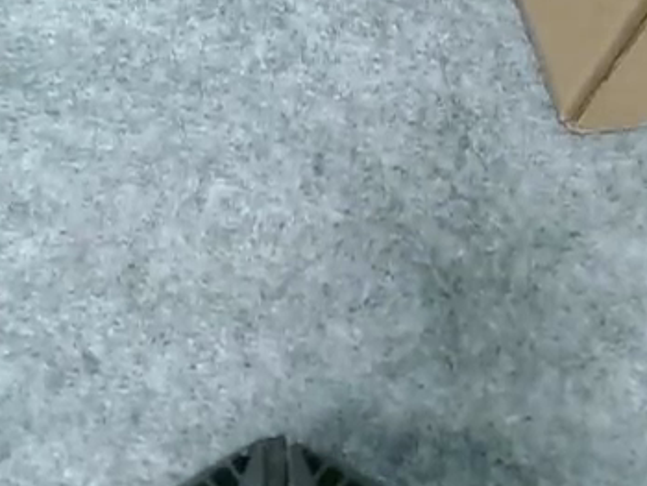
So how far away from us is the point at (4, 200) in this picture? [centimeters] 17.2 cm
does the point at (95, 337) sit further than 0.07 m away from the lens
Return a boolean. true
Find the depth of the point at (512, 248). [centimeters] 18.4 cm
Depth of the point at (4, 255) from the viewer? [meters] 0.167 m
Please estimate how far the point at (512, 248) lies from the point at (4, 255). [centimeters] 10.6 cm
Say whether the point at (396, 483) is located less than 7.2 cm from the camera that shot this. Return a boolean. false
